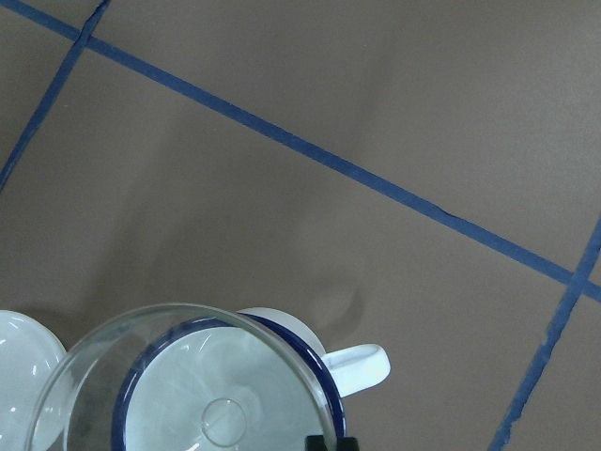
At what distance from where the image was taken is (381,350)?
24.2 cm

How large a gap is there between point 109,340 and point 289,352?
0.089 m

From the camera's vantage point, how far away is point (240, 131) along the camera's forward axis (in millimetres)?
314

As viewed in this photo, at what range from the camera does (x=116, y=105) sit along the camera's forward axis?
1.058ft

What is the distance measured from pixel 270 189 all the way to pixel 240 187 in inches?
0.85

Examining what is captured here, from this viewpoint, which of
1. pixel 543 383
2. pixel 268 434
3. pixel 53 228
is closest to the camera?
pixel 268 434

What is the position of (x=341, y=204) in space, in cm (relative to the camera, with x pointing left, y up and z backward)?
(-2.8, 1.6, -30.4)

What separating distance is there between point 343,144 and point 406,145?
44mm

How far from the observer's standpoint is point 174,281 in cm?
30.8

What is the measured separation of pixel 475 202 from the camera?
297mm

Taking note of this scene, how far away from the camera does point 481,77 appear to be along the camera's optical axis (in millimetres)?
304

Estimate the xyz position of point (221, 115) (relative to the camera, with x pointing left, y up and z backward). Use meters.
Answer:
(0.057, 0.081, -0.316)

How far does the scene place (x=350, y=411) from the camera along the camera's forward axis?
0.293 meters

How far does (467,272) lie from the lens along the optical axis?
0.294 m

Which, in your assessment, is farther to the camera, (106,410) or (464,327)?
(464,327)

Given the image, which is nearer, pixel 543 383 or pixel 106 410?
pixel 106 410

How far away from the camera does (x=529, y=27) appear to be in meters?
0.305

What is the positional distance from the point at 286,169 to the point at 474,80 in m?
0.145

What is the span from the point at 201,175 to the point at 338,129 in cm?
10.3

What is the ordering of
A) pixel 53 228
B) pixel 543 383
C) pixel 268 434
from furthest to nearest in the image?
pixel 53 228, pixel 543 383, pixel 268 434

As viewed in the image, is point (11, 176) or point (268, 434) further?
point (11, 176)

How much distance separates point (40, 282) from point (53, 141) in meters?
0.104

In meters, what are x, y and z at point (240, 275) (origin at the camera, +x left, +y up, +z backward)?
(0.042, -0.034, -0.305)
